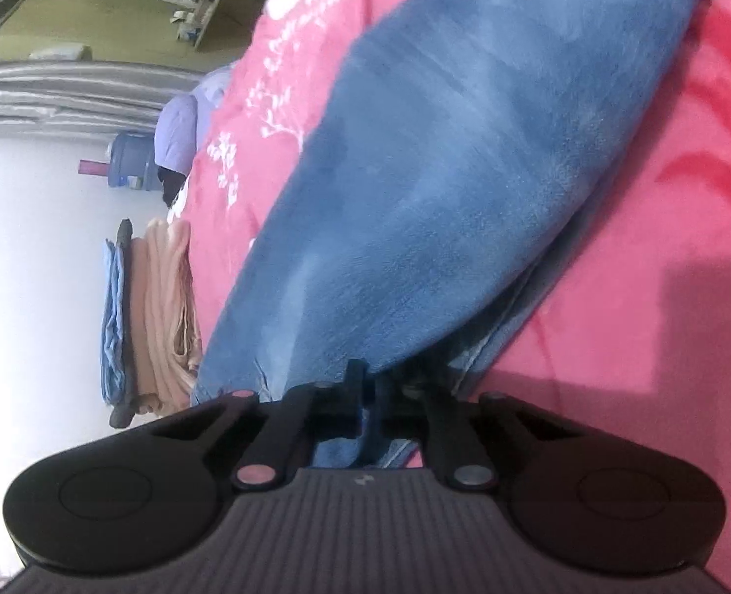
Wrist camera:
* **the spot at x=578, y=157 observed depth (m):** 0.101
* **the spot at x=372, y=1 distance to camera (m):** 0.223
* **depth reading for the spot at x=337, y=55 (m):** 0.258
* **the spot at x=648, y=202 observed depth (m):** 0.101
* **the spot at x=602, y=393 camera range (m):** 0.114
* **the spot at x=119, y=324 depth value (m):** 0.462
* **the spot at x=644, y=323 depth (m):** 0.103
